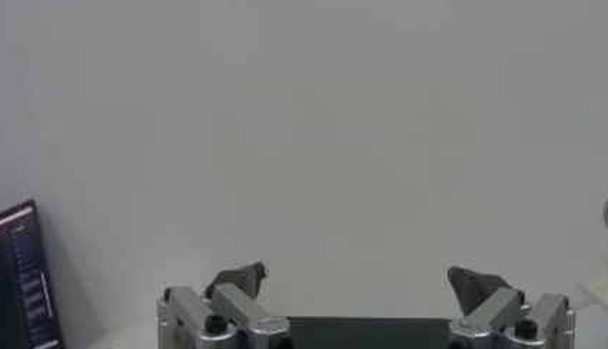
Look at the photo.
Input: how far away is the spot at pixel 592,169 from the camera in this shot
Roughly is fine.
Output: Depth: 0.61 metres.
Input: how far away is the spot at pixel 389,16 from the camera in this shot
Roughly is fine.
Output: Depth: 0.64 metres.
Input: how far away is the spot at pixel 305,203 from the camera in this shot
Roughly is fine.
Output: Depth: 0.70 metres.
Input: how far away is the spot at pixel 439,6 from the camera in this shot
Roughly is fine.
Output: Depth: 0.62 metres.
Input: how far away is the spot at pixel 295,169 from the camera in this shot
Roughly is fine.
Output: Depth: 0.70 metres.
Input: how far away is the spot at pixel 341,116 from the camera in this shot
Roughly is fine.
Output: Depth: 0.68 metres.
